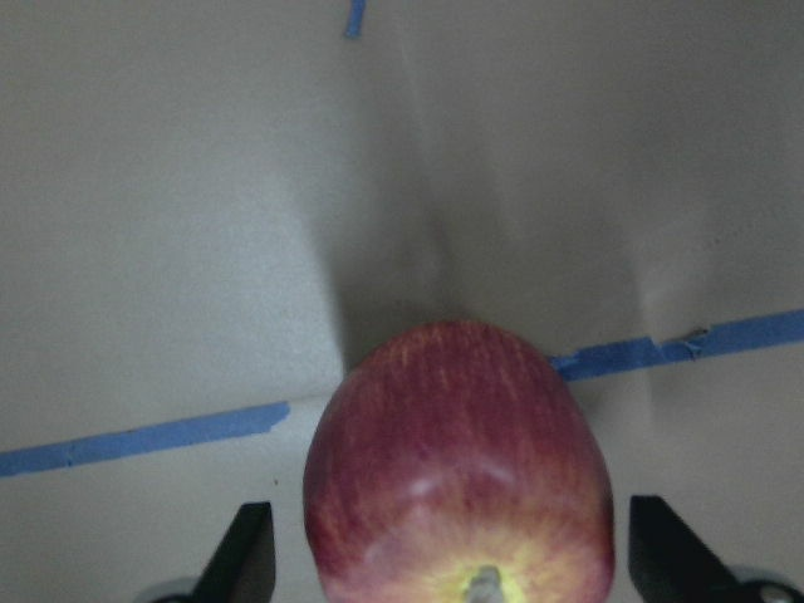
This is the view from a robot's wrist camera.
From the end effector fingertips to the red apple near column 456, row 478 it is 5.1 cm.
